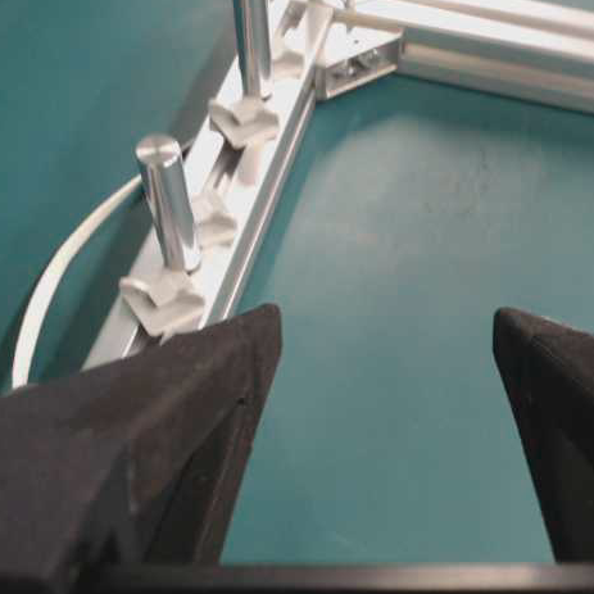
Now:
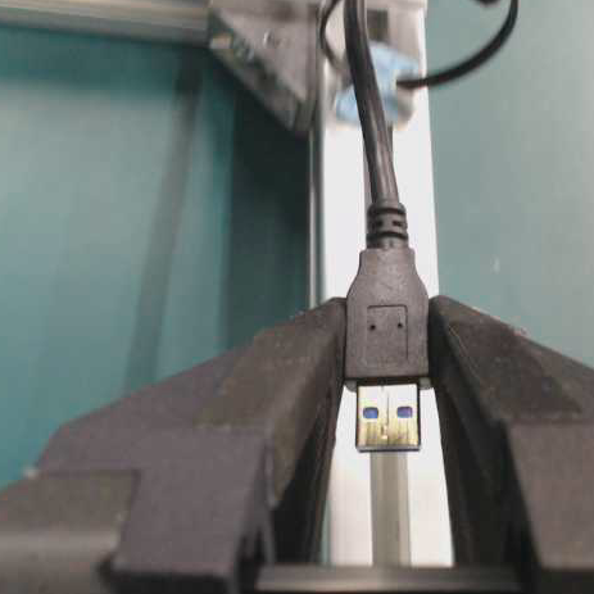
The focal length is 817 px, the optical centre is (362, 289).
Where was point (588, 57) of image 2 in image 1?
out of view
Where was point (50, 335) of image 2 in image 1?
out of view
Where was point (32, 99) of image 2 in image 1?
out of view
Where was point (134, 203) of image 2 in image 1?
out of view
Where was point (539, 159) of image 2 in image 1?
out of view
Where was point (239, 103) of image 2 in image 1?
out of view
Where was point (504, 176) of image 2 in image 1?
out of view
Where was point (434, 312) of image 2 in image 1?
on the gripper
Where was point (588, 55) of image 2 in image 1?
out of view
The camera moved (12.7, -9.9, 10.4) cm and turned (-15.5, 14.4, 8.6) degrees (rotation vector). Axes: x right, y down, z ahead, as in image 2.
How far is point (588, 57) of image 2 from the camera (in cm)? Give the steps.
Match in image 1: out of view, so can't triangulate
Depth by eye ≈ 27.4 cm
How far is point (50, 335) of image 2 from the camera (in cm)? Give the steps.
Match in image 1: out of view, so can't triangulate
Depth by eye ≈ 20.6 cm
